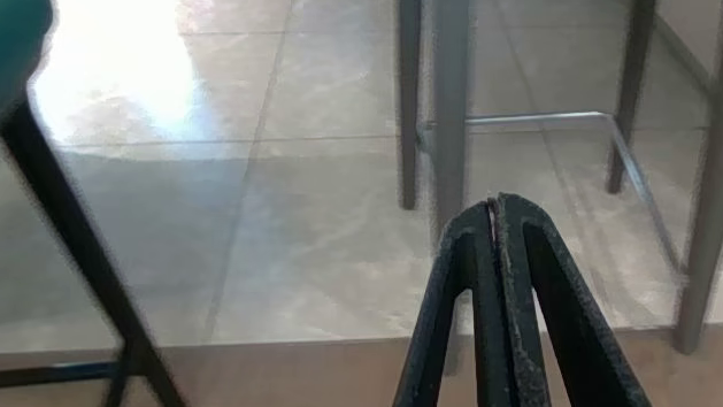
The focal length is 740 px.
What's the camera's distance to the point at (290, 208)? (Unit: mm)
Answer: 1426mm.
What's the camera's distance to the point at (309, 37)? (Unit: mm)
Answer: 2109mm.
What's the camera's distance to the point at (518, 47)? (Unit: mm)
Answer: 1994mm.
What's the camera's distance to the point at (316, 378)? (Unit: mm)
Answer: 1066mm.
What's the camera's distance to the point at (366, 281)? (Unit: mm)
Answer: 1238mm.
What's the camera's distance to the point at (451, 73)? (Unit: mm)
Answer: 814mm.
